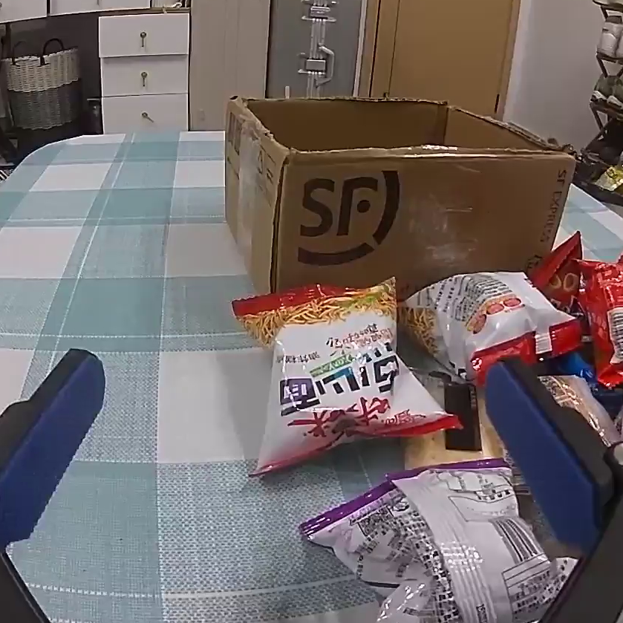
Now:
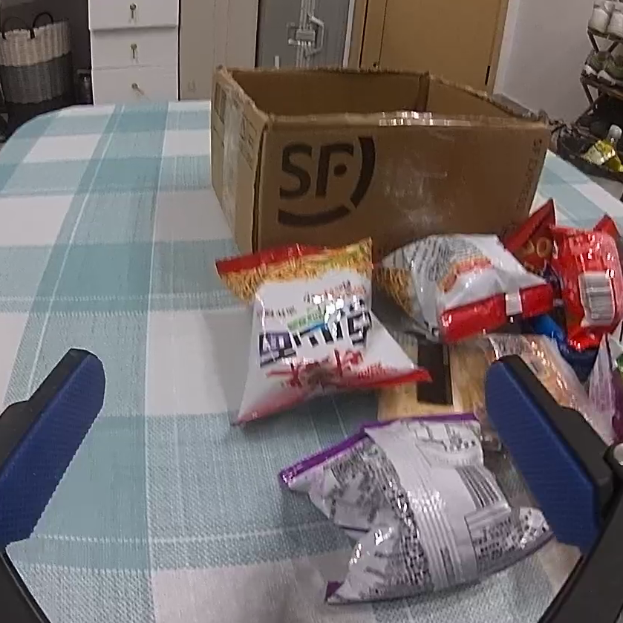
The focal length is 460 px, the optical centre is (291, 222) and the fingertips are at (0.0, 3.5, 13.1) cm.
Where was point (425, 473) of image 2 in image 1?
[458, 527]
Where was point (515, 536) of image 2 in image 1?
[552, 588]
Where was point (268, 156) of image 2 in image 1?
[288, 191]
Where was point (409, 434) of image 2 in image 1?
[440, 485]
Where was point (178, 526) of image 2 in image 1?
[193, 581]
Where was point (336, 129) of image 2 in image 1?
[360, 163]
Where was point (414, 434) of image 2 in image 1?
[446, 485]
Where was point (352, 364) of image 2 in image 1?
[379, 412]
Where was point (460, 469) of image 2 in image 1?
[495, 522]
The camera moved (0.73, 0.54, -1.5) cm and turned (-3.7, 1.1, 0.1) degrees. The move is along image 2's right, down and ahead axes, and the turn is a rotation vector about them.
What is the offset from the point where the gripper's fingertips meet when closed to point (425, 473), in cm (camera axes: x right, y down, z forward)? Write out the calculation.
In image 1: (458, 527)
Lens distortion: too large to triangulate
Depth by eye ≈ 16.2 cm
Right of the camera ≈ 5.5 cm
Down from the camera ≈ 10.3 cm
Offset = (right, down, depth) - fingertips = (5.5, 10.3, 16.2) - (0.0, 3.5, 13.1) = (5.5, 6.8, 3.1) cm
Would closing now pinch that exact spot? no
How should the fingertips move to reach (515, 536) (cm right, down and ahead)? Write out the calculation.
In image 1: (552, 588)
Lens distortion: too large to triangulate
Depth by eye ≈ 13.7 cm
Right of the camera ≈ 9.2 cm
Down from the camera ≈ 12.8 cm
Offset = (right, down, depth) - fingertips = (9.2, 12.8, 13.7) - (0.0, 3.5, 13.1) = (9.2, 9.3, 0.6) cm
Would closing now pinch that exact spot? no
